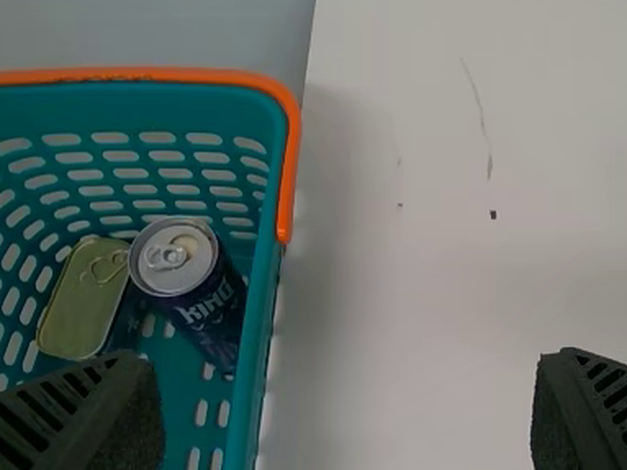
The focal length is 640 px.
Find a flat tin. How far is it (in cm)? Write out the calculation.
Location: (82, 300)
Endpoints: (61, 357), (111, 239)
Apparent span = √((111 - 61)² + (357 - 239)²) = 128 px
Physical span ≈ 10.1 cm
Depth = focal length × physical span / apparent span = 640 × 10.1 / 128 = 50.5 cm
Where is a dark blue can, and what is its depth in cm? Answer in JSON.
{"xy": [203, 295], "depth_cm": 37.9}
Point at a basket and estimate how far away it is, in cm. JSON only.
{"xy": [257, 310], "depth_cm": 31.1}
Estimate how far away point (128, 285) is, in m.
0.492
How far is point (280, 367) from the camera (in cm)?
36.4
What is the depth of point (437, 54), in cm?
44.6
